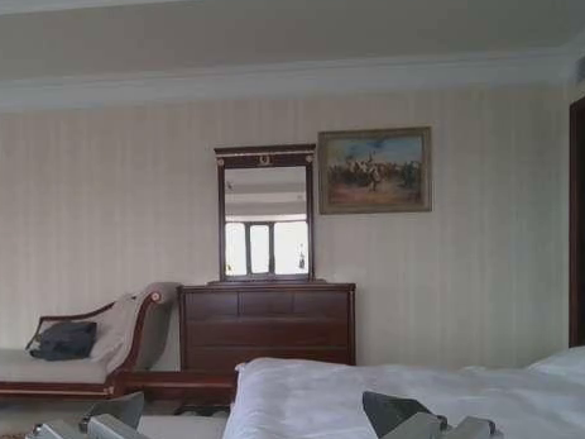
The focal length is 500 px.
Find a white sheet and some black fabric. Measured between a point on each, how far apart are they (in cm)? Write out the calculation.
White sheet: at (562, 424), depth ≈ 99.6 cm
Black fabric: at (68, 339), depth ≈ 331.5 cm
Offset across the image ≈ 173.3 cm
Depth offset = 331.5 − 99.6 = 231.9 cm
Total distance = √(offset across the image² + depth offset²) = √(173.3² + 231.9²) = 289.5 cm
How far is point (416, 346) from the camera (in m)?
3.623
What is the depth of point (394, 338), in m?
3.638
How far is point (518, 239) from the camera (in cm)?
352.7
